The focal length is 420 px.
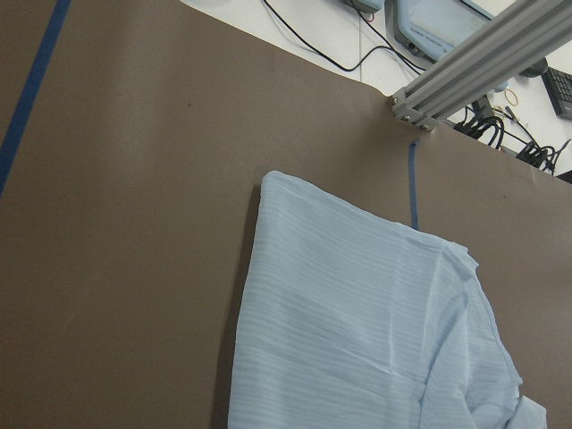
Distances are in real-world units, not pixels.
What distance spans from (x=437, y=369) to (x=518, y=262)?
23.0cm

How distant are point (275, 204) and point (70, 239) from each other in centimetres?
17.5

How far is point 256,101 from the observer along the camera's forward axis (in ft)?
1.399

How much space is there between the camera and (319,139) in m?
0.453

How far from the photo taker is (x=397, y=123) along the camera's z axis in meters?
0.526

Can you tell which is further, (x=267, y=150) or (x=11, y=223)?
(x=267, y=150)

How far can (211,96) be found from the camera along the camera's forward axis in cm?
40.0

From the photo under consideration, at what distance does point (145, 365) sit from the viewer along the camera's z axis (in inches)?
11.64

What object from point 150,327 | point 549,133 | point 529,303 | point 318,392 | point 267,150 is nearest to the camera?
point 150,327

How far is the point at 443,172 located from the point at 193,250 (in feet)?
1.172

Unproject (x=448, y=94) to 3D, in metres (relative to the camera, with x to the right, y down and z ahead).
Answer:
(0.186, -0.141, 0.477)

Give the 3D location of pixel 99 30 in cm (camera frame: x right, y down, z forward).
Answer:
(-16.4, -16.3, 36.4)

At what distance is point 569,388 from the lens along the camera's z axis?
52.1cm

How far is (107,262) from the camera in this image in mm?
306

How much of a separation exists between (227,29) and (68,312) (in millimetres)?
318

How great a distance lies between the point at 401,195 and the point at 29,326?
386 mm

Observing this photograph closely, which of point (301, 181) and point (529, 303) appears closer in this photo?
point (301, 181)

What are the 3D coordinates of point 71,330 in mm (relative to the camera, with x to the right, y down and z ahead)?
(-145, 77, 280)

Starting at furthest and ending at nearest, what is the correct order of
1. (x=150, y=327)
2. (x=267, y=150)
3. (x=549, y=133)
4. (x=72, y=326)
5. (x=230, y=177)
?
(x=549, y=133)
(x=267, y=150)
(x=230, y=177)
(x=150, y=327)
(x=72, y=326)

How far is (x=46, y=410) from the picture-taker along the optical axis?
26.0cm

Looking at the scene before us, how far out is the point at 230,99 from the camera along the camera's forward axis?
0.410 m

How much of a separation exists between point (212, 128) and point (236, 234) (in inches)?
4.11

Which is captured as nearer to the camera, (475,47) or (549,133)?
(475,47)
